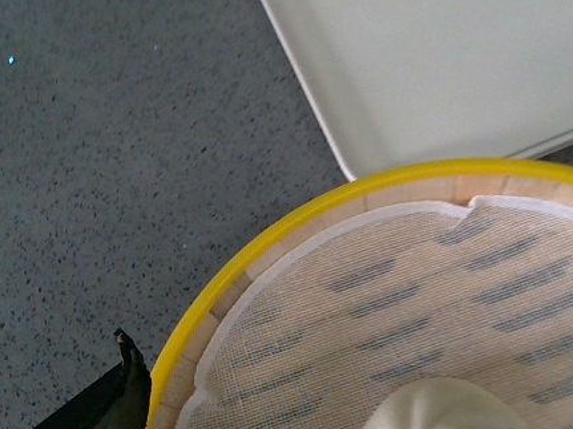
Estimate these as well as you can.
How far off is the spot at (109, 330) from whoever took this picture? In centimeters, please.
25.8 centimetres
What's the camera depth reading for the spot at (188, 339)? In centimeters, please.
17.9 centimetres
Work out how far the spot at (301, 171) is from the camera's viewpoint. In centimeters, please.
27.9 centimetres
